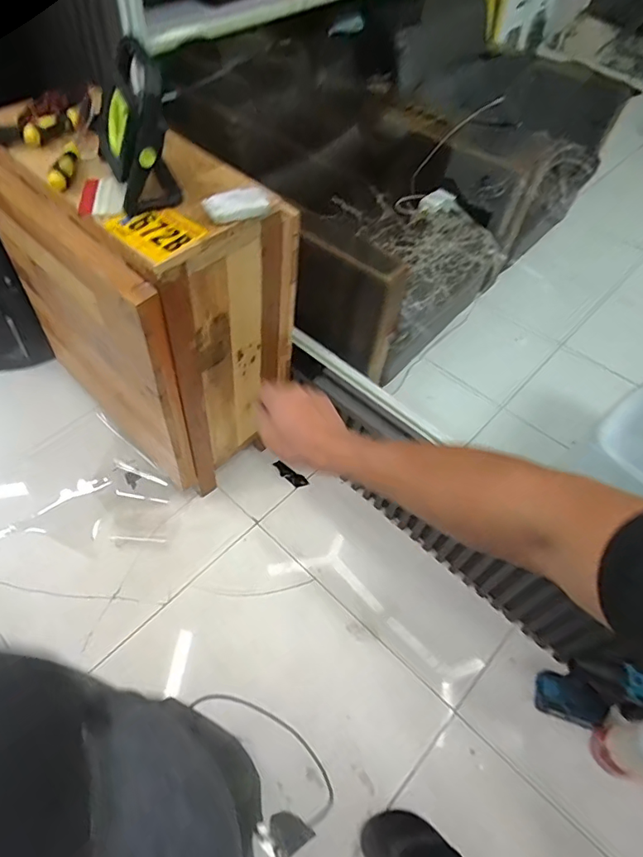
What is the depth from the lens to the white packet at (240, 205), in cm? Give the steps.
Opposite edges: (205, 212), (271, 199)
Actual span across the line of sight ≈ 10.8 cm
Span in the image = sqrt((271 - 205)^2 + (212 - 199)^2) = 67 px
Focal length ≈ 510 px
Distance from the camera = focal length * actual span / span in the image = 510 * 10.8 / 67 = 82.2 cm
